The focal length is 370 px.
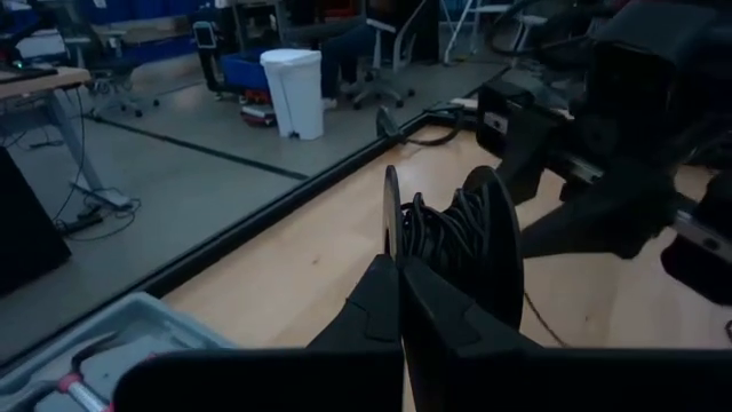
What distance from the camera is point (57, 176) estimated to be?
2.558 m

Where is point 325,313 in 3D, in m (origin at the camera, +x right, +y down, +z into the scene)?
(-0.037, 0.089, 0.317)

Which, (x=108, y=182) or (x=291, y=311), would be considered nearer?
(x=291, y=311)

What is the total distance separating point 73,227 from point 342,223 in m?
2.205

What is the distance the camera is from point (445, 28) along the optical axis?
4849 mm

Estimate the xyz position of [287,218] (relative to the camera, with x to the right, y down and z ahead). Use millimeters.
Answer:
(-99, 11, 453)

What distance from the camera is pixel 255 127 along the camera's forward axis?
328.8 centimetres

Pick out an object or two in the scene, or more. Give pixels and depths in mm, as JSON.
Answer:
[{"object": "round black spool", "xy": [459, 247], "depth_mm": 128}]

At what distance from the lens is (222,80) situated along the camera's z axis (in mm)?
3876

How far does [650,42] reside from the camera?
17.2 centimetres

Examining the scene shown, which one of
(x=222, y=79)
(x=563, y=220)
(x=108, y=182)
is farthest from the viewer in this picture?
(x=222, y=79)

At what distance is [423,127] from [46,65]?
7.696 ft

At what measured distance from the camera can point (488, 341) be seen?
6.0 centimetres

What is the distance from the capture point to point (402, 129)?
63.3 centimetres

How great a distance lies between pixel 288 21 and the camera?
10.818ft

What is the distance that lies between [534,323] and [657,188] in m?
0.155

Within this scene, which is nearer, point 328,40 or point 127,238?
point 127,238

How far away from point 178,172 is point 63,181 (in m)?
0.751
